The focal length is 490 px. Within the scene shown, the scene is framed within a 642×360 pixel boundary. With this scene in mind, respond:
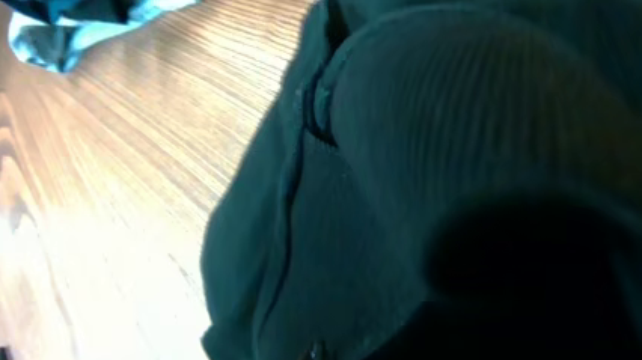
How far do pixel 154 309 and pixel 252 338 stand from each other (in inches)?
6.77

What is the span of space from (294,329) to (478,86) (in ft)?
0.24

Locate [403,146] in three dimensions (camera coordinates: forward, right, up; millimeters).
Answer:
(79, 13, 5)

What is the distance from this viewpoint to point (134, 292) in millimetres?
318

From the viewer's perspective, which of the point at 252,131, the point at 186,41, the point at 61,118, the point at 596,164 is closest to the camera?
the point at 596,164

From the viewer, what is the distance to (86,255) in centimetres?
38.0

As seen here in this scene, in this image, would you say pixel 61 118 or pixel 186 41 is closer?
pixel 186 41

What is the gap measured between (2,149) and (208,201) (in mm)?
457

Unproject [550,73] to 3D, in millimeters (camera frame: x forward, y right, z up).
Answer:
(76, 37, 17)

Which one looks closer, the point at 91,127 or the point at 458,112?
the point at 458,112

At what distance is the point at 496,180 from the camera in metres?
0.07

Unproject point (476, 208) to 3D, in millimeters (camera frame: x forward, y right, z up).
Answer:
(70, 23, -4)

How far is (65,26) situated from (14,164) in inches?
8.42

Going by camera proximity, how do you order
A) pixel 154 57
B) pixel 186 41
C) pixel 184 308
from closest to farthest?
pixel 184 308, pixel 186 41, pixel 154 57

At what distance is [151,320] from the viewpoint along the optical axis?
0.978 ft

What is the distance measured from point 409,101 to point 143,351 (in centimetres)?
27.8

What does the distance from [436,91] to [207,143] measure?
0.22 meters

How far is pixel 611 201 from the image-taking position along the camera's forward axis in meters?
0.07

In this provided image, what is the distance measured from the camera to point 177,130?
0.31m

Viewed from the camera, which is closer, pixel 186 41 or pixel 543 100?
pixel 543 100

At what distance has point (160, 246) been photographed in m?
0.30

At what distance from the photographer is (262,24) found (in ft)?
0.86

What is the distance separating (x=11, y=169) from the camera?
0.56 meters
